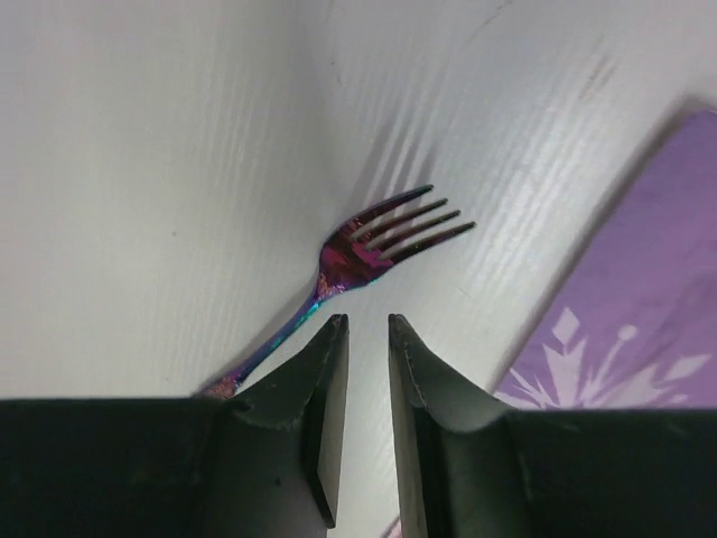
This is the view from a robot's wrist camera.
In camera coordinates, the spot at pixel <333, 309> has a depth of one hundred eighty-six millimetres.
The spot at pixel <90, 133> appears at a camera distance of one hundred forty-eight millimetres.
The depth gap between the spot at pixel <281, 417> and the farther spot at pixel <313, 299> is one hundred thirteen millimetres.
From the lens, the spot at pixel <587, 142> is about one hundred forty-two millimetres away.
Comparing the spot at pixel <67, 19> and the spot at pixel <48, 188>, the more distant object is the spot at pixel <48, 188>.
